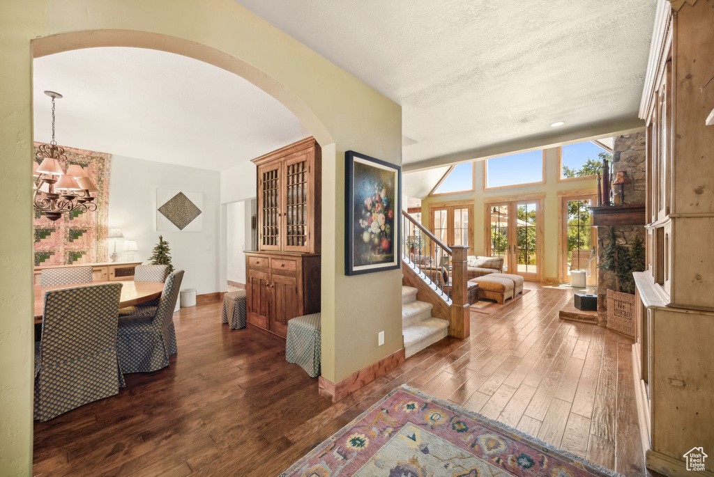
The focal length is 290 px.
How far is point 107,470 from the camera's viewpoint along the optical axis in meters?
1.64

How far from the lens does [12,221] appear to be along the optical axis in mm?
1069

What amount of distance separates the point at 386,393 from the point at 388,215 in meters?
1.56

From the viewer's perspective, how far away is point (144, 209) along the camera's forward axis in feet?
17.1

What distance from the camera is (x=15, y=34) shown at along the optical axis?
3.54 feet

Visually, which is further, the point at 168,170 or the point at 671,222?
the point at 168,170

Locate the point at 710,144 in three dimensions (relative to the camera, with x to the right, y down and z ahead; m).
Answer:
(1.77, -0.47, 1.47)

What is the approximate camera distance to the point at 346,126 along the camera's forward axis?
7.93 ft

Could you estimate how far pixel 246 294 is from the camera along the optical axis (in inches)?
166

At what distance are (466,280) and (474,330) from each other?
0.82 metres

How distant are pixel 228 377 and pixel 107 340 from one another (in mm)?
1020

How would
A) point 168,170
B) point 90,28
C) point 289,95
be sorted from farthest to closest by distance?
point 168,170
point 289,95
point 90,28

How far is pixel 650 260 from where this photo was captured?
2.87 m

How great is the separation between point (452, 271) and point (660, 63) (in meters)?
2.54

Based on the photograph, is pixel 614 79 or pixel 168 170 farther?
pixel 168 170

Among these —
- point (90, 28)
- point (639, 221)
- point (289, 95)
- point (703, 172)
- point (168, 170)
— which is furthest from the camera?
point (168, 170)

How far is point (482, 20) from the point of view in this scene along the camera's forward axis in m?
1.84

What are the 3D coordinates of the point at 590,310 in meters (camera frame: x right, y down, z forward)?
(3.55, 1.09, 4.49)

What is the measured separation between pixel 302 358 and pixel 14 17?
2.77 m

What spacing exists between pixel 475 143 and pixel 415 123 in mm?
1251

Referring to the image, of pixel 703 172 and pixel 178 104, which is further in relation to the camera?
pixel 178 104

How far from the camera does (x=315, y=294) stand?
3391 mm

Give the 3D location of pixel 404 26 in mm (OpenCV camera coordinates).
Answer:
(307, -1369, 1897)
